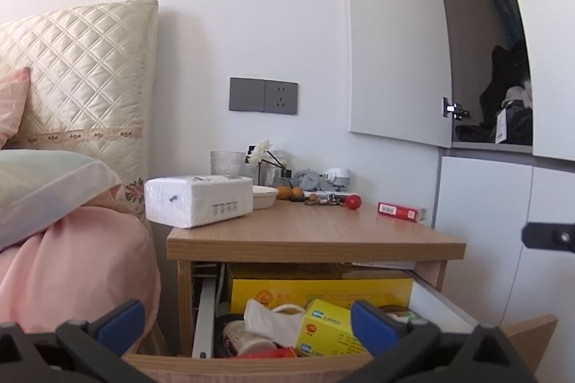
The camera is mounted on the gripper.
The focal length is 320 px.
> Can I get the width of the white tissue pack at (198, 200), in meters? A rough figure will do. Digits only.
0.06
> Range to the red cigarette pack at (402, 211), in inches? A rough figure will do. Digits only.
20
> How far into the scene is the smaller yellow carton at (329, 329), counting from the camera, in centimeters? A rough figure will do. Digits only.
31
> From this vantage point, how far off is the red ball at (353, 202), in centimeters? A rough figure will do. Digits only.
58
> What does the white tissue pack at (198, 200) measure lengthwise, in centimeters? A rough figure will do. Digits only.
16
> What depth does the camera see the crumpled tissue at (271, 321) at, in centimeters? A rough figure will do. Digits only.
34
